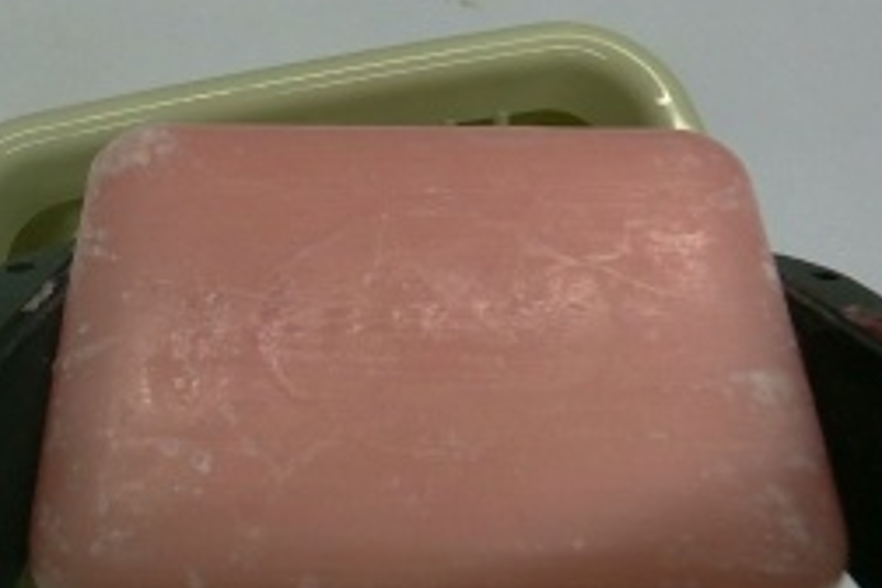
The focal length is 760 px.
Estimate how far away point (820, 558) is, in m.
0.07
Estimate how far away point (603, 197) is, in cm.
7.9
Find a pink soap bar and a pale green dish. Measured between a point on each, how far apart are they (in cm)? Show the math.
Pink soap bar: pixel (432, 404), depth ≈ 7.0 cm
Pale green dish: pixel (561, 75), depth ≈ 12.6 cm
Offset across the image ≈ 5.2 cm
Depth offset = 12.6 - 7.0 = 5.6 cm
Distance = √(offset across the image² + depth offset²) = √(5.2² + 5.6²) = 7.6 cm
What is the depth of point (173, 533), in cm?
6.5
